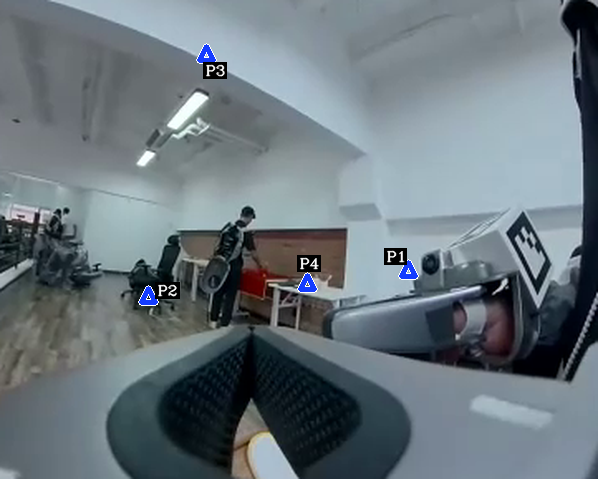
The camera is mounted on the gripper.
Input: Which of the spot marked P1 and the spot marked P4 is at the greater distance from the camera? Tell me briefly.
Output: The more distant is the spot marked P4.
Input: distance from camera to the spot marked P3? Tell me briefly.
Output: About 3.8 feet.
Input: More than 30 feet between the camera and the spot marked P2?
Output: No.
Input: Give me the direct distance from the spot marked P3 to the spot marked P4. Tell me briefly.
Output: Around 8.2 feet.
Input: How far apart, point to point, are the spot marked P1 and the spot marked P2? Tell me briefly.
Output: I'd say 12.6 feet.
